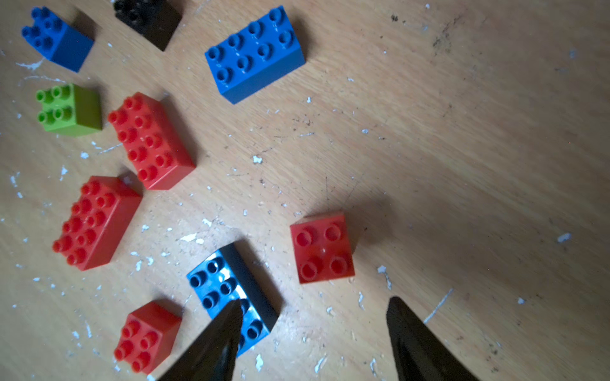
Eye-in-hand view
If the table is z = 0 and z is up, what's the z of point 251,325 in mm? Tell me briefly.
Measured up from the table, point 251,325 is at 21 millimetres.
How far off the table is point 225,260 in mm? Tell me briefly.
Measured up from the table, point 225,260 is at 18 millimetres.
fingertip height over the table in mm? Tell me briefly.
The fingertips are 59 millimetres off the table.
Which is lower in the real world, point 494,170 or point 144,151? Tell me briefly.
The one that's lower is point 494,170.
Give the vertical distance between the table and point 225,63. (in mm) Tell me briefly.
Point 225,63 is 20 millimetres above the table.
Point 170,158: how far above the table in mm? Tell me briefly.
Measured up from the table, point 170,158 is at 20 millimetres.
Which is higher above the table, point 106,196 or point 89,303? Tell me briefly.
The one that's higher is point 106,196.
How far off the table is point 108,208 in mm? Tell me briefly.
Measured up from the table, point 108,208 is at 19 millimetres.
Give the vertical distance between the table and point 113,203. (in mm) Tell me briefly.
Measured up from the table, point 113,203 is at 18 millimetres.
